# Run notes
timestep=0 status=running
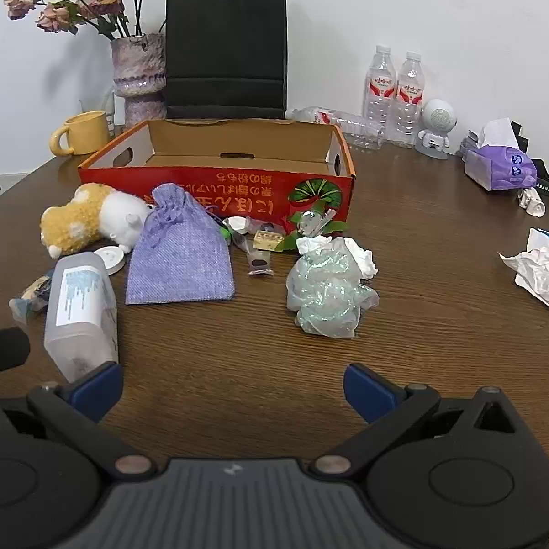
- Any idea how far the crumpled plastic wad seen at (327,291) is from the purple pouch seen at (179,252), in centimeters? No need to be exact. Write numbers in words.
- Fourteen centimetres
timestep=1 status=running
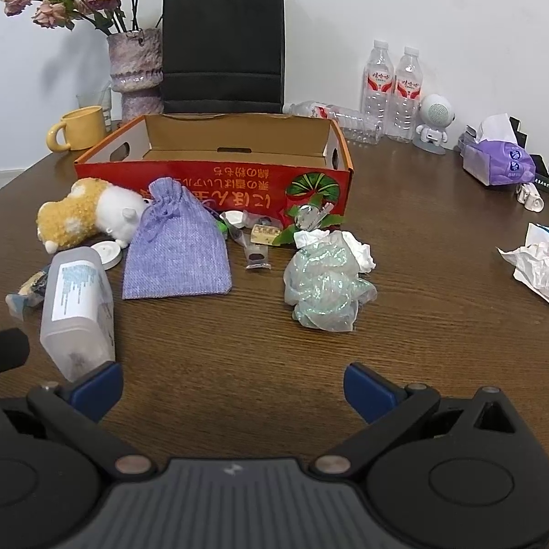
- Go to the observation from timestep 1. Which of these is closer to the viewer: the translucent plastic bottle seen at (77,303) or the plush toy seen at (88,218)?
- The translucent plastic bottle
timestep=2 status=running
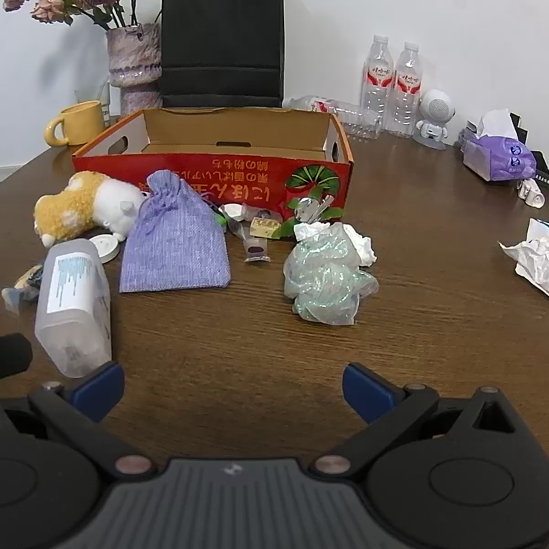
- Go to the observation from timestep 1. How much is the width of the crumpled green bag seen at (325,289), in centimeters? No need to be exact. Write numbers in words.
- Six centimetres
